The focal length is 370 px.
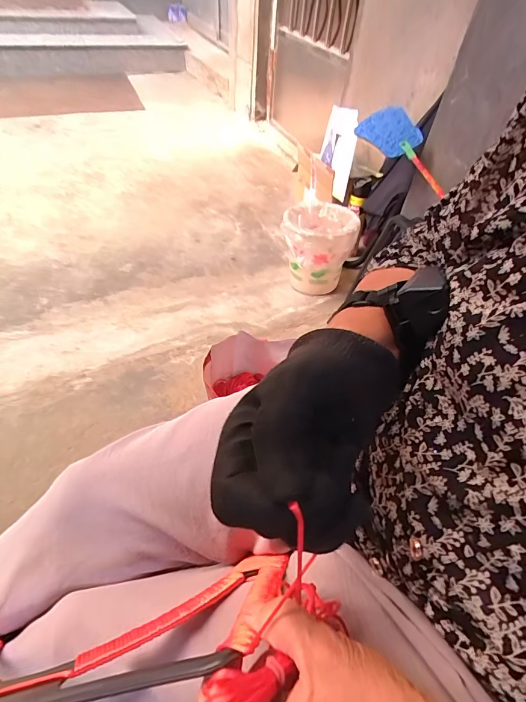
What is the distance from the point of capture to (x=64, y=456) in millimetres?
814

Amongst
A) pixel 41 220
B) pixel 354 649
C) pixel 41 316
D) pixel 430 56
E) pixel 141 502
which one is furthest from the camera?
pixel 41 220

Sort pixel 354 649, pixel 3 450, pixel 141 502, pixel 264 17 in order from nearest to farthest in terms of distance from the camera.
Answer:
pixel 354 649 → pixel 141 502 → pixel 3 450 → pixel 264 17

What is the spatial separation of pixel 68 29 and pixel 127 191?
1.898 ft

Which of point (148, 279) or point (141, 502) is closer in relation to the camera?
point (141, 502)

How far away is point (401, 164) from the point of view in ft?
2.94

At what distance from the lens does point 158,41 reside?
71.58 inches

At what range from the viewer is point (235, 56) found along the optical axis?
139.5 cm

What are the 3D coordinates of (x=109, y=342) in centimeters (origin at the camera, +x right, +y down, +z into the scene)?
(-43.4, -2.3, 104.3)

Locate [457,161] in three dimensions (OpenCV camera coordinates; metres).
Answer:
(0.393, -0.385, 0.747)

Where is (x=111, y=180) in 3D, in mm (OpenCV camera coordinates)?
(-647, -724, 1568)

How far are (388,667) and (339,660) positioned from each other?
0.090 ft

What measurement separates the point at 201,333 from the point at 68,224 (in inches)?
33.12

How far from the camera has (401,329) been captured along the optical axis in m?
0.27

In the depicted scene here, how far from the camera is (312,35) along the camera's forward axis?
118.8 cm

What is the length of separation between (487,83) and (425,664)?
33.86 inches

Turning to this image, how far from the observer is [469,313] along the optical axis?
0.21 metres

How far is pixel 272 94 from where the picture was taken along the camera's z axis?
1.48 m

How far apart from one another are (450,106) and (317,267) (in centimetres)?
46.6

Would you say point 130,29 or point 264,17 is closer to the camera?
point 264,17

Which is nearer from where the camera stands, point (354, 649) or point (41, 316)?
point (354, 649)

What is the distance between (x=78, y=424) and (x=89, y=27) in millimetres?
1708

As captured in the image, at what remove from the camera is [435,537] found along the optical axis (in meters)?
0.22
